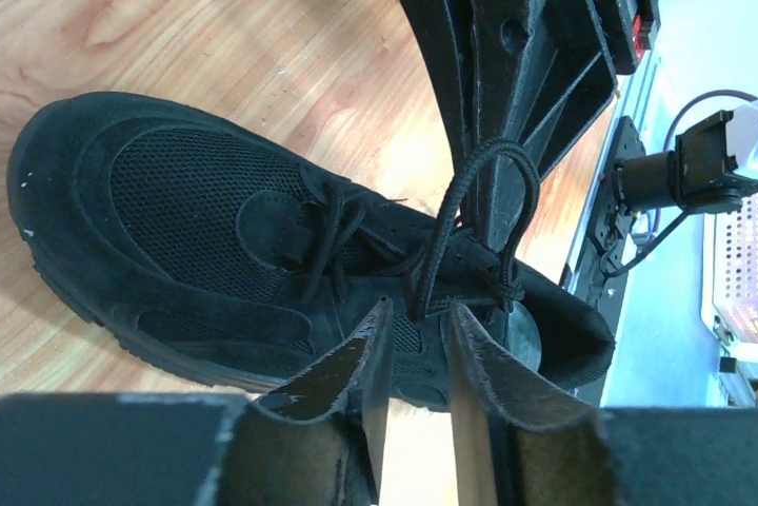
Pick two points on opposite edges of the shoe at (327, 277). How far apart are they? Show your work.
Actual size: about 26.0 cm
Opposite edges: (8, 198), (612, 349)
Size in the image = sqrt((612 - 8)^2 + (349 - 198)^2) = 623 px
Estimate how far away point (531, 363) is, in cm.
28.7
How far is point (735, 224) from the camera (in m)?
0.821
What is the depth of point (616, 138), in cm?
55.3
